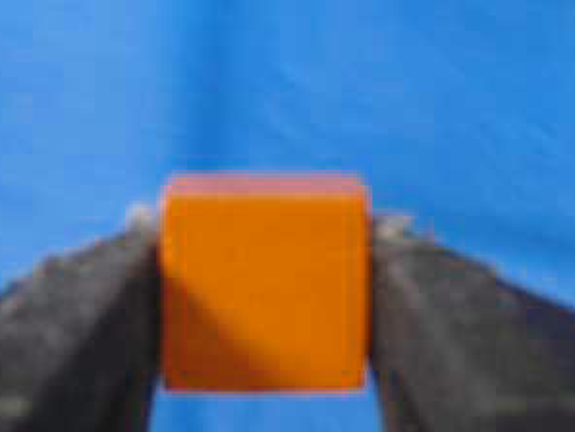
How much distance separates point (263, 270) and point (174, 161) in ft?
0.70

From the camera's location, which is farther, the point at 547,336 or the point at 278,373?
the point at 278,373

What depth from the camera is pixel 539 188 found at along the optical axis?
36.1 cm

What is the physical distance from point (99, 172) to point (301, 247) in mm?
219

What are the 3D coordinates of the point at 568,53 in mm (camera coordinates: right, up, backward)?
(80, 47, -358)

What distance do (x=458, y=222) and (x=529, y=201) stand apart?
0.02m

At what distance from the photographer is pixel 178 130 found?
0.36 meters

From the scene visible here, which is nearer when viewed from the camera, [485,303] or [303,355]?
[485,303]

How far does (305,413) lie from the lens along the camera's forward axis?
0.37 metres

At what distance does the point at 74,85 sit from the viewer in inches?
13.99

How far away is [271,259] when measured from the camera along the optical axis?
14.7 centimetres

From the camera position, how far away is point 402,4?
1.167ft

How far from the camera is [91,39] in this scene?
13.95 inches

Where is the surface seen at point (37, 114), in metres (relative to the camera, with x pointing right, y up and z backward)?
(-0.071, 0.029, -0.356)

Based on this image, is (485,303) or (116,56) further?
(116,56)

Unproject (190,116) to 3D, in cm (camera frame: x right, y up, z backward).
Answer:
(-2.8, 2.8, -35.6)

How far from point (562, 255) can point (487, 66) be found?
0.06m

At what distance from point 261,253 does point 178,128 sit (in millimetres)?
214

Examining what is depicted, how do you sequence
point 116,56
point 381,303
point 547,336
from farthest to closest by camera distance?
point 116,56, point 381,303, point 547,336

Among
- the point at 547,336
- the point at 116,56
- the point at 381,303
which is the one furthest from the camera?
the point at 116,56

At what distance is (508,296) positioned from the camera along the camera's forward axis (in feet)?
0.38

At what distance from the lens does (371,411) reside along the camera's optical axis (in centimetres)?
36.6
